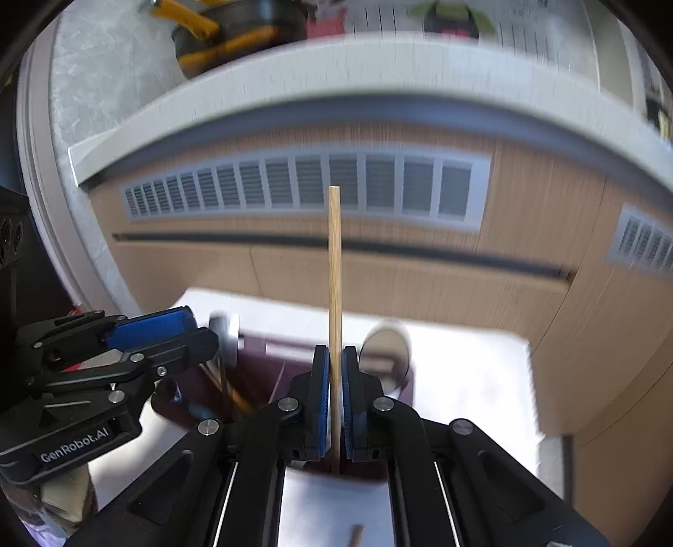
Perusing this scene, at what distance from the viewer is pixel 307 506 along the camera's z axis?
0.17m

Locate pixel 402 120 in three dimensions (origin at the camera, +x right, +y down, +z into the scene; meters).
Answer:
(0.063, -0.153, 0.199)

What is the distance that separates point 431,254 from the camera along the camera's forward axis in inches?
10.94

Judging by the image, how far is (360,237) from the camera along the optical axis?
0.953 ft

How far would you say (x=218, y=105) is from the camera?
211 millimetres

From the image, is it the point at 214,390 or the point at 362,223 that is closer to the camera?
the point at 214,390

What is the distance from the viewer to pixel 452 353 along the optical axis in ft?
0.93

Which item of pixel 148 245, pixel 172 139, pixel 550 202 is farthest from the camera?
pixel 148 245

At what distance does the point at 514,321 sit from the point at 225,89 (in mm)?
443

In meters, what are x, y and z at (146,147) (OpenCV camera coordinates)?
(-0.286, -0.211, 0.273)

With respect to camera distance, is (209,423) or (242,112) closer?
(209,423)

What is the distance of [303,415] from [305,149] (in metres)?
0.25

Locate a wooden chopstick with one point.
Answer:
(335, 269)

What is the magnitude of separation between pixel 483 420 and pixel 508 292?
0.15 meters

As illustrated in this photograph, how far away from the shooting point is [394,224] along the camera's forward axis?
26.6 cm

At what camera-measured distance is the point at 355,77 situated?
0.17m

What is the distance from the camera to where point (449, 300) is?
11.74 inches

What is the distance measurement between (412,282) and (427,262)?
1.17 inches
